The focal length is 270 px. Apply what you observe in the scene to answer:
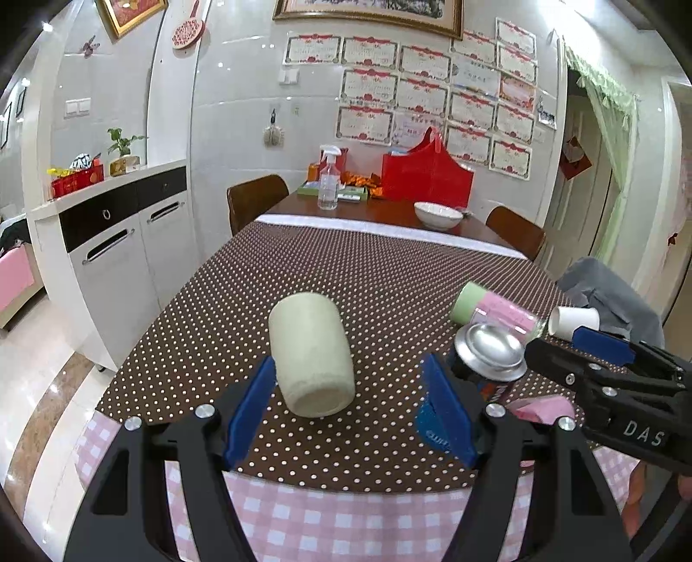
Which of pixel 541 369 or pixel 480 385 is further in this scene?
pixel 480 385

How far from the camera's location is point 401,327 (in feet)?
1.229

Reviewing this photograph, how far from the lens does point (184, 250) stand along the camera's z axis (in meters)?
1.360

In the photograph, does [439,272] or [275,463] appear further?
[439,272]

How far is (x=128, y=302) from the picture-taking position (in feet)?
2.992

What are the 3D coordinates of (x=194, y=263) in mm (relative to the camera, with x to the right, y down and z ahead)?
(-972, -162, 1488)

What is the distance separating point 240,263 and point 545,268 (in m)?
2.638

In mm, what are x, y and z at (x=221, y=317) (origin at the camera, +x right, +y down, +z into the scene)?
(-179, 39, 346)

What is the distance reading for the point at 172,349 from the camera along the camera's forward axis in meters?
0.276

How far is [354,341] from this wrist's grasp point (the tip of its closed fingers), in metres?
0.210

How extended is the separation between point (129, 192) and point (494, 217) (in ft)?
5.677

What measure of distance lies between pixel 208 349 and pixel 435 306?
34.9 centimetres

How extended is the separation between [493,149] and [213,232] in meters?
1.694

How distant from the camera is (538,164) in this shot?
1.154 m

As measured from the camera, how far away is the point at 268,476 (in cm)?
17.3

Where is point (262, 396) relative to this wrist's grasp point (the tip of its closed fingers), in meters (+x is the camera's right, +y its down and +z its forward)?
(-0.034, 0.008, -0.034)

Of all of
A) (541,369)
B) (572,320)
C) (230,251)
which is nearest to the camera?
(541,369)

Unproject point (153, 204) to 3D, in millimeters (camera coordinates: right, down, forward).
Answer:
(-958, -418, 1009)

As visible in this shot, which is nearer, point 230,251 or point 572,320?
point 572,320

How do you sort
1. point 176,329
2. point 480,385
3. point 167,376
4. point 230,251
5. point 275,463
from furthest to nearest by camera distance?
1. point 230,251
2. point 176,329
3. point 167,376
4. point 275,463
5. point 480,385

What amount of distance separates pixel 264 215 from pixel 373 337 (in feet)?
1.919

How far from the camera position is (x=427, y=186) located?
109.8cm

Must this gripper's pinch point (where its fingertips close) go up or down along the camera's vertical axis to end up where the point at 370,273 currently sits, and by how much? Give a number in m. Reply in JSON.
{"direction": "up", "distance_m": 0.064}

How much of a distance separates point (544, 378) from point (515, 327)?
99 mm

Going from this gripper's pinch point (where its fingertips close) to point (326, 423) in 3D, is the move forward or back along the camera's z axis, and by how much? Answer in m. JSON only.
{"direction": "forward", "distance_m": 0.102}

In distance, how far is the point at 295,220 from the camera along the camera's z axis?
0.731 m

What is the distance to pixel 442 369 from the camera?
101 millimetres
